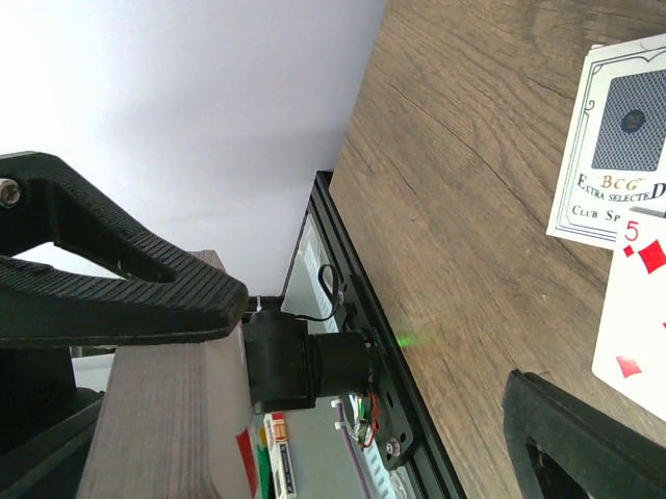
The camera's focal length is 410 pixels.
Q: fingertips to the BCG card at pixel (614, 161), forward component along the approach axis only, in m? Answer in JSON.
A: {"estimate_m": 0.108}
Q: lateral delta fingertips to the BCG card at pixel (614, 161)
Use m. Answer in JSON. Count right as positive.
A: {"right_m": 0.123}
